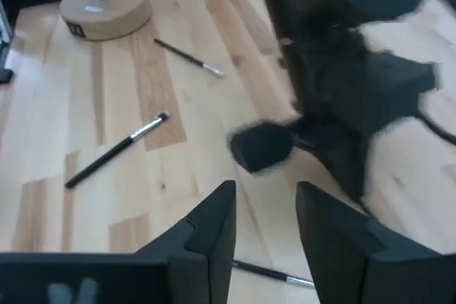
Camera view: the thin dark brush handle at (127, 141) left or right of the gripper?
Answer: Easy: left.
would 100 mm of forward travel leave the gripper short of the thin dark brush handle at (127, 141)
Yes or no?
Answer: Yes.
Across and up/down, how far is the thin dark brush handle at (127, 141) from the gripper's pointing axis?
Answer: You'd move 135 mm to the left and 66 mm down.
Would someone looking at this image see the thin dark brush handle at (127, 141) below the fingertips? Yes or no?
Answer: No.
